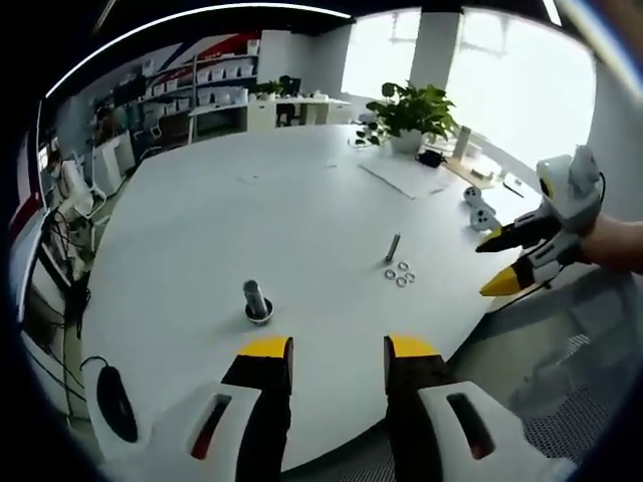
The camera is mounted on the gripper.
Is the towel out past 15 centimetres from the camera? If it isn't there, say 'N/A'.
N/A
What's the camera's distance to the thin stud? If it isn't there, say 'N/A'.
Roughly 33 centimetres
So which is further, the thick stud or the spot at pixel (444, 177)? If it isn't there, say 'N/A'.
The spot at pixel (444, 177)
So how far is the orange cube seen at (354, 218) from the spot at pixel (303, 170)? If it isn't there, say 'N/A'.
N/A
